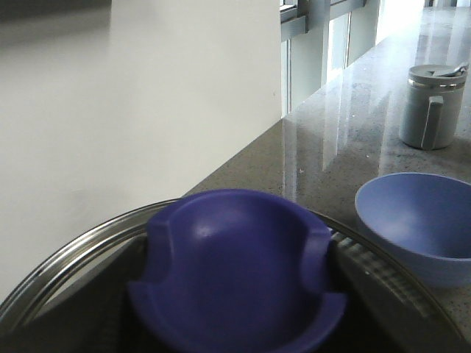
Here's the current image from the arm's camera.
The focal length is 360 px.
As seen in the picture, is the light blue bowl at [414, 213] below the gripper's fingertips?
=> No.
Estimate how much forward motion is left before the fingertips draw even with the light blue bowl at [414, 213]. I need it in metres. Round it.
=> 0.28 m.
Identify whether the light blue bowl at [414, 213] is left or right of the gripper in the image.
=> Right.
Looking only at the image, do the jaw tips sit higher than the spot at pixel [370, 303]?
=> Yes.
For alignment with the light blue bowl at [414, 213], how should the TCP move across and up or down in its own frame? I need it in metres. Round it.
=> Right by 0.21 m / down by 0.14 m.
